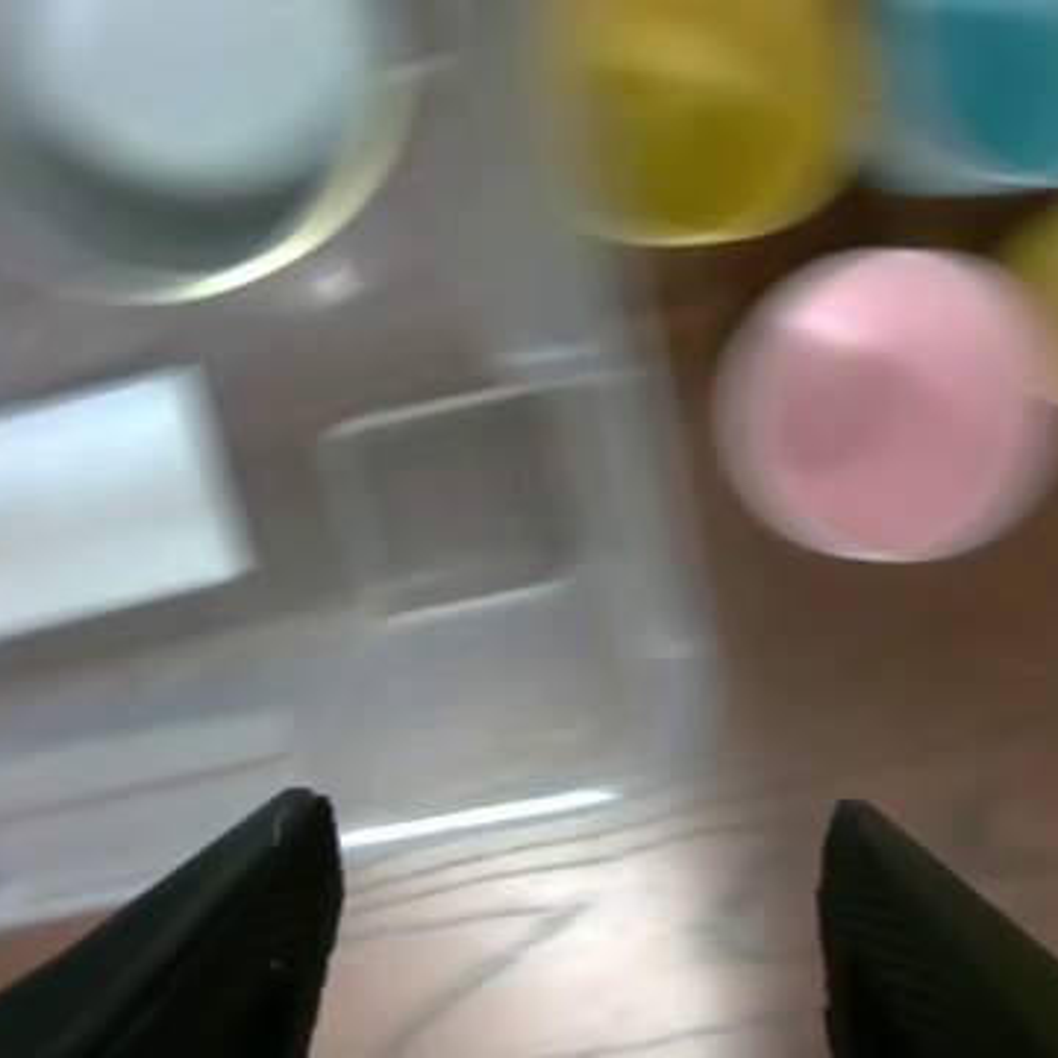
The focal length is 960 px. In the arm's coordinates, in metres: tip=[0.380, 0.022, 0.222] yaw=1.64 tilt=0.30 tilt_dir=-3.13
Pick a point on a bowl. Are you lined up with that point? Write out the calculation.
Bowl: pixel (180, 119)
Spot straight below the gripper: (560, 540)
Error right in the image ~ -0.117 m
Error up in the image ~ 0.132 m
Image right, in the arm's axes = (cos(yaw), sin(yaw)) = (cos(1.64), sin(1.64)) = (-0.069, 0.998)
Image up, in the arm's axes = (-sin(yaw), cos(yaw)) = (-0.998, -0.069)
Move = error right * image right + error up * image up = -0.117 * (-0.069, 0.998) + 0.132 * (-0.998, -0.069) = (-0.124, -0.126) m
New position = tip + move = (0.380, 0.022) + (-0.124, -0.126) = (0.256, -0.104) m
Length of the move = sqrt((-0.124)**2 + (-0.126)**2) = 0.177 m
Lined up (within 0.02 m)? 0.177 >= 0.02, so no
